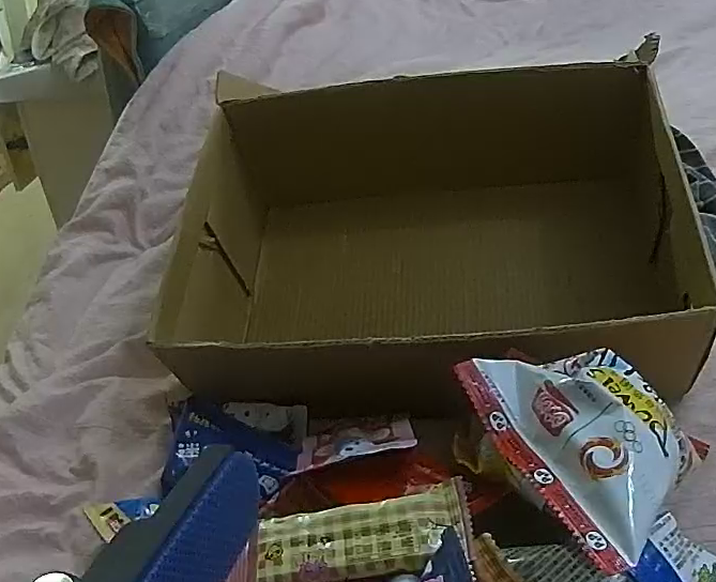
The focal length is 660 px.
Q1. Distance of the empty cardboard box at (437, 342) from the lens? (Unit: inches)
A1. Close to 11.4 in.

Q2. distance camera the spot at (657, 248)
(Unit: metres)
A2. It's 0.367 m away.

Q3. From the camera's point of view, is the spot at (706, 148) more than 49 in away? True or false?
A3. False.

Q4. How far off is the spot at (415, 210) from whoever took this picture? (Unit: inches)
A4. About 18.3 in from the camera.

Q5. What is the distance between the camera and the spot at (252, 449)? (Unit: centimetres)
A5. I'd estimate 33.9 cm.

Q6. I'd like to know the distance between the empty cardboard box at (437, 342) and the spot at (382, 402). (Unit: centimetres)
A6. I get 7.5 cm.

